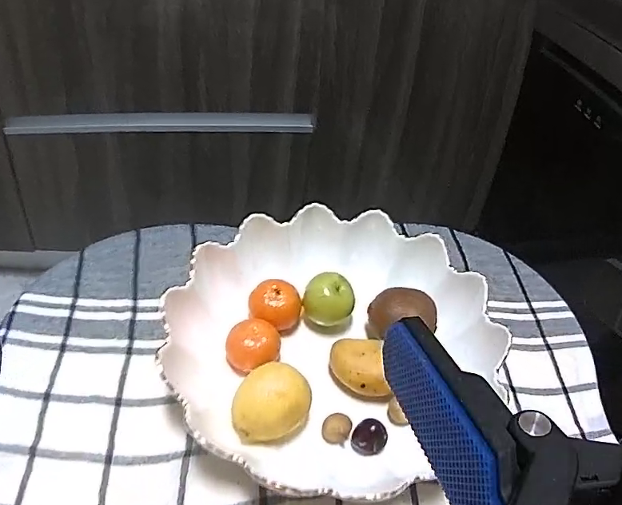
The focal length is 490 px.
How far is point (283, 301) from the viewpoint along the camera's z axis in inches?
16.74

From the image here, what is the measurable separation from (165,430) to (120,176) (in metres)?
0.656

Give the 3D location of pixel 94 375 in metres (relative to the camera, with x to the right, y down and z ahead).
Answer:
(-0.179, 0.110, 0.384)

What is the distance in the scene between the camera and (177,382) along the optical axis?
1.104 feet

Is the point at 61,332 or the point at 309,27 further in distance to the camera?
the point at 309,27

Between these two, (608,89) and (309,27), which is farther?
(309,27)

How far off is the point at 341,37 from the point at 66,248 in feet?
2.401

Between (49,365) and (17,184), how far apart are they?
648mm

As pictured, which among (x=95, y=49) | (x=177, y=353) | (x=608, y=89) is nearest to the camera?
(x=177, y=353)

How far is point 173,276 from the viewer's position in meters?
0.485

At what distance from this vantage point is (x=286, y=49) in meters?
0.781

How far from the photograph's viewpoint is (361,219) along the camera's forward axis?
0.484m

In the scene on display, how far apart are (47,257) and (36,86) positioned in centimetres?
43.4

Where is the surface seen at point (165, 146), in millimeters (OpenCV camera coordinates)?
(-267, -195, 863)

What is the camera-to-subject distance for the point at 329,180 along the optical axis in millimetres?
981

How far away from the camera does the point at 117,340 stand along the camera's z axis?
1.361ft

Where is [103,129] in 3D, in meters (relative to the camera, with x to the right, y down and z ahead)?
(-0.372, -0.222, 0.812)

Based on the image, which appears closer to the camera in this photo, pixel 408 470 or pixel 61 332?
pixel 408 470

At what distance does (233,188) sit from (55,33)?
45.1 centimetres

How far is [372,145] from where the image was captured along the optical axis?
3.083 feet

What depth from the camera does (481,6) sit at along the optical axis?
0.775m

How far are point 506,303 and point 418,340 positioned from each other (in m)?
0.445

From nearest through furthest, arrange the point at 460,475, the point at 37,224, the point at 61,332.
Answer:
the point at 460,475 → the point at 61,332 → the point at 37,224
